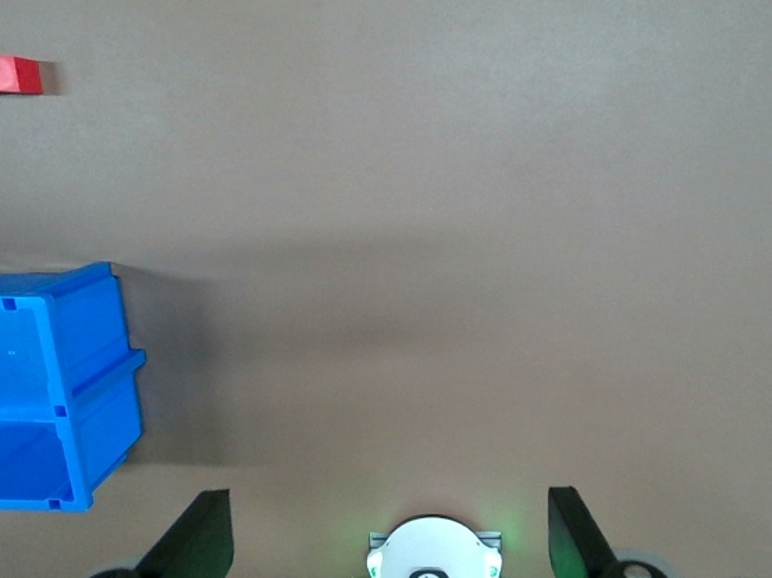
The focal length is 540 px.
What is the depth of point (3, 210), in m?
0.651
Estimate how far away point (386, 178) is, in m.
0.614
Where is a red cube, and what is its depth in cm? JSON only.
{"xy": [11, 74], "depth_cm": 56.9}
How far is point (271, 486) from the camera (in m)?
0.746
